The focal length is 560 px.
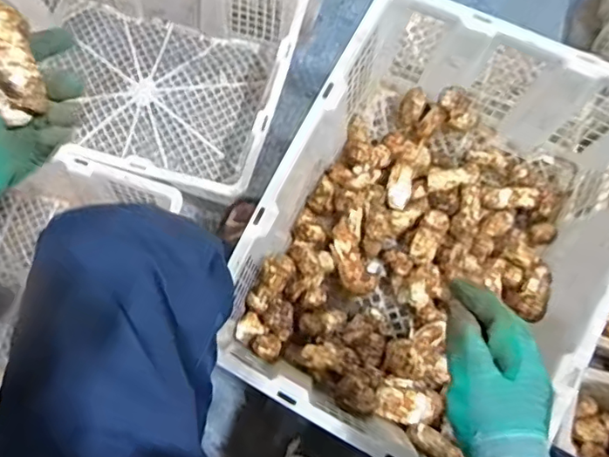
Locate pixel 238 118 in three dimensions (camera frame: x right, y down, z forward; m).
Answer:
(-0.117, -0.188, 0.941)

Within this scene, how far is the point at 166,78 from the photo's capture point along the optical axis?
0.934m

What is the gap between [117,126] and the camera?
0.913m

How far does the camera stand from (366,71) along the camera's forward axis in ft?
2.445

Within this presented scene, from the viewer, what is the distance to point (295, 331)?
68.7cm

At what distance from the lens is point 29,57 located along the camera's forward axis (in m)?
0.353

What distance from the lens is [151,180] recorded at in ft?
2.471

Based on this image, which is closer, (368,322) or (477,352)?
(477,352)

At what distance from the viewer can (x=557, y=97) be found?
2.260 feet

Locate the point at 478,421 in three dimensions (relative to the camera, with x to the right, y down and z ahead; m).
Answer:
(0.112, 0.129, 0.390)

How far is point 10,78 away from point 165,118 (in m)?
0.582

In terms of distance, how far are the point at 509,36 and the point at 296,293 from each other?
0.374 meters

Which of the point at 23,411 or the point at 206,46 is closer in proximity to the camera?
the point at 23,411

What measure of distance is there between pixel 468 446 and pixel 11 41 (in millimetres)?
408

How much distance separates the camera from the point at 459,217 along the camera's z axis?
2.369 ft

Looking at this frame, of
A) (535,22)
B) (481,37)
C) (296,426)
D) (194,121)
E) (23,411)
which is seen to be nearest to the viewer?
(23,411)

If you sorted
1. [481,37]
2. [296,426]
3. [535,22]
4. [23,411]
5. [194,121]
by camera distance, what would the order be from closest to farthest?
[23,411] < [481,37] < [296,426] < [194,121] < [535,22]

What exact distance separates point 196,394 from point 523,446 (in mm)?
260

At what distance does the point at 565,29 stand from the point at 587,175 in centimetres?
39.0

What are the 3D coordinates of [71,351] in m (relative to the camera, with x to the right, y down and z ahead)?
(-0.185, 0.097, 0.414)

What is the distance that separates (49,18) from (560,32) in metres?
0.892

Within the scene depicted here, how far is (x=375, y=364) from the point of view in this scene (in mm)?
674
